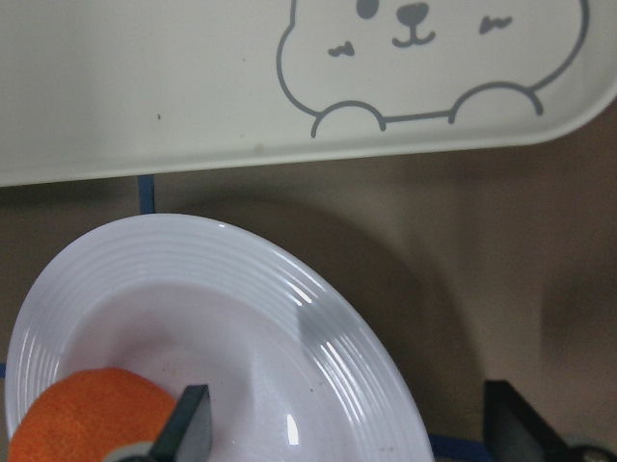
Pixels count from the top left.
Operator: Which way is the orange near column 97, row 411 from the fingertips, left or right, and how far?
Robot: Left 10.1 cm
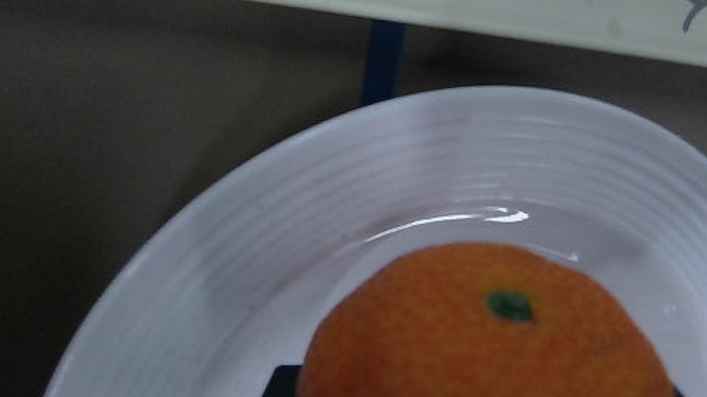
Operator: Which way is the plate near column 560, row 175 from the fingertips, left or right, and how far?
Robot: Right 2.7 cm
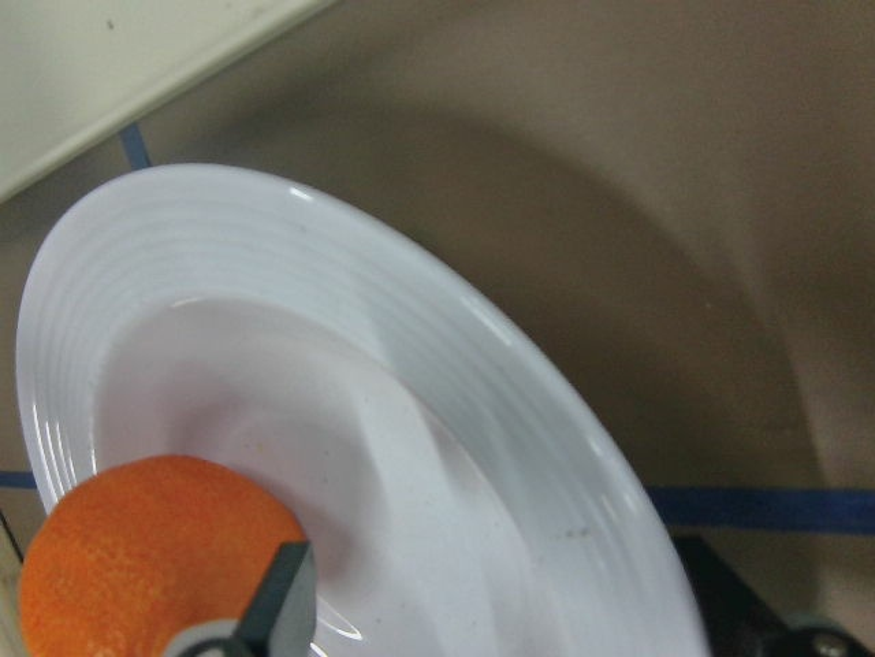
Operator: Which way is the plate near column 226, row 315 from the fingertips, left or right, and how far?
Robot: Left 6.7 cm
